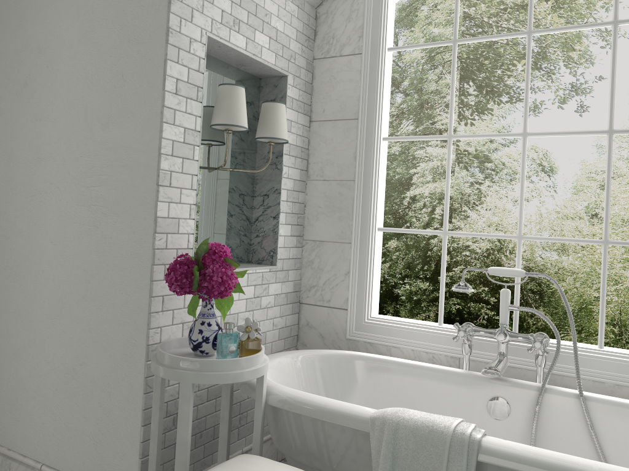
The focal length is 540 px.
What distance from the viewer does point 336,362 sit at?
9.12 ft

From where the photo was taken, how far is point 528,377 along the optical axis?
105 inches

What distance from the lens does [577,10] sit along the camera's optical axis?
24.0ft

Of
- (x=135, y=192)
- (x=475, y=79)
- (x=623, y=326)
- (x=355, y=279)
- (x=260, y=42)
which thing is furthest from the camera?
(x=475, y=79)

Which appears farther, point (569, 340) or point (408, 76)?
point (408, 76)

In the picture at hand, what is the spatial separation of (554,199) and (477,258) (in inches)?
51.8

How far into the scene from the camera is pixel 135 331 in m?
2.31

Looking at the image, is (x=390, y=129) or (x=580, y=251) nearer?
(x=580, y=251)

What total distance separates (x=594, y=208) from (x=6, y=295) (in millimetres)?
6794

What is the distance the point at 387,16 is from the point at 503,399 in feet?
6.98

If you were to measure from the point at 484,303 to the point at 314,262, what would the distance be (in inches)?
203

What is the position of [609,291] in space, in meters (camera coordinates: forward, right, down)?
(6.97, 3.78, 1.01)

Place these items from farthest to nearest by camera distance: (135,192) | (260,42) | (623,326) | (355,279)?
(623,326) → (355,279) → (260,42) → (135,192)

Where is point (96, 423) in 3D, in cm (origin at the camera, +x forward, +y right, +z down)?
(240, -96, 93)

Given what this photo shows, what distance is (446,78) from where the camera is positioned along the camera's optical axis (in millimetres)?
8151

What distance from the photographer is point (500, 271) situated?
101 inches

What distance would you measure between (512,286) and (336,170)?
205 inches

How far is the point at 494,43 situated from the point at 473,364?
6239 millimetres

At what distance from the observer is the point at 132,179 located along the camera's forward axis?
2.36 meters

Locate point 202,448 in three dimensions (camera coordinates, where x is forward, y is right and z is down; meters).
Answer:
(2.58, -0.53, 1.12)

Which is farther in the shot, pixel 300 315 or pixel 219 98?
pixel 300 315

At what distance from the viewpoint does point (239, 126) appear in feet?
8.36

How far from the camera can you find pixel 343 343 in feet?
10.4
